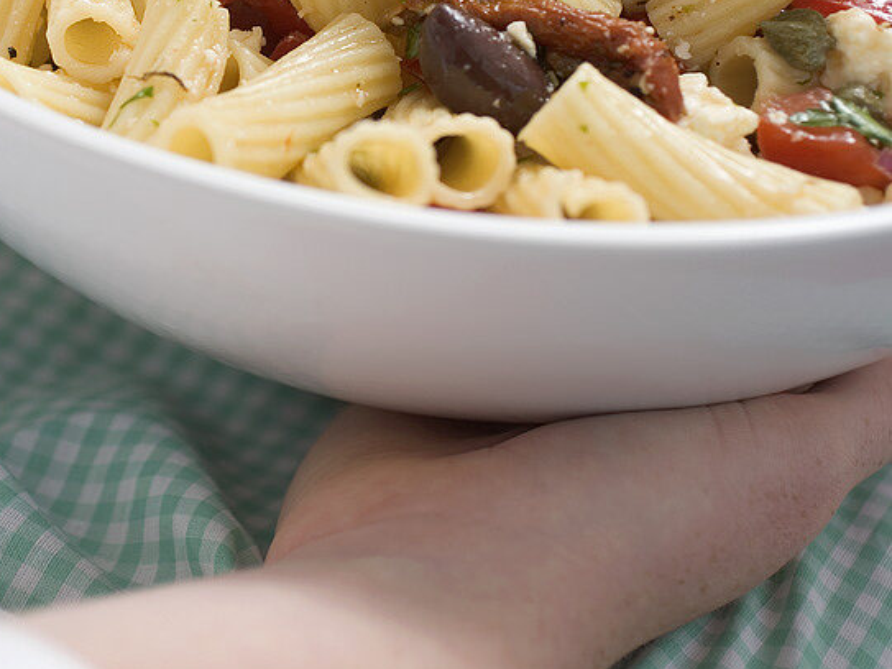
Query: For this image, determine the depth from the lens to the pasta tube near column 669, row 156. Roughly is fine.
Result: 395 mm.
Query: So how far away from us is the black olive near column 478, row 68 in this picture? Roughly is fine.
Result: 403 mm.
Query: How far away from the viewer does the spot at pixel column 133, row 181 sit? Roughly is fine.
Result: 379 mm.
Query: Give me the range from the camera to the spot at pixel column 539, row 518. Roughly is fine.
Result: 396 mm.
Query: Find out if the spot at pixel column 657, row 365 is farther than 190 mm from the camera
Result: Yes.
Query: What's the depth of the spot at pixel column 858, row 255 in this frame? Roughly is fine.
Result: 372 mm.
